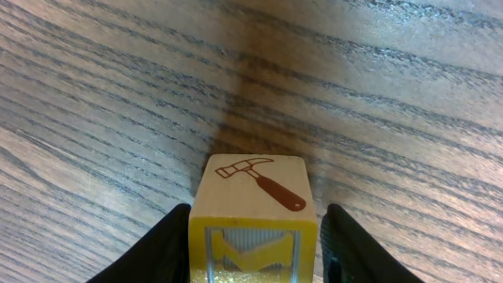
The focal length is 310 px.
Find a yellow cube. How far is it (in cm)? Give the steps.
Location: (253, 217)
Edges: (190, 218), (316, 218)
Span in pixels = 316 - 190 = 126 px
Real span ~ 3.0 cm
Depth = focal length * real span / span in pixels = 310 * 3.0 / 126 = 7.4 cm
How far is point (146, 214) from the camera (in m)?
0.109
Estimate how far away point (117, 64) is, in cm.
9.0
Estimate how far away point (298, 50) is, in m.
0.086
